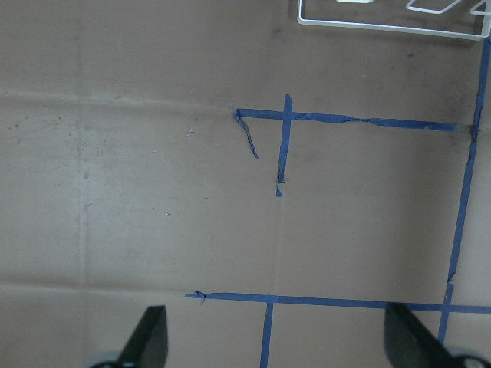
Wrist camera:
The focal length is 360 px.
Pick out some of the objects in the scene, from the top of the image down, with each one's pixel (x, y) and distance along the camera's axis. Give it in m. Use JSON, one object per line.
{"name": "blue tape", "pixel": [288, 103], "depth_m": 0.440}
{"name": "blue tape", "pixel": [239, 113], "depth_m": 0.441}
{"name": "blue tape", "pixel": [453, 308], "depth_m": 0.487}
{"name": "blue tape", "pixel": [268, 320], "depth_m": 0.482}

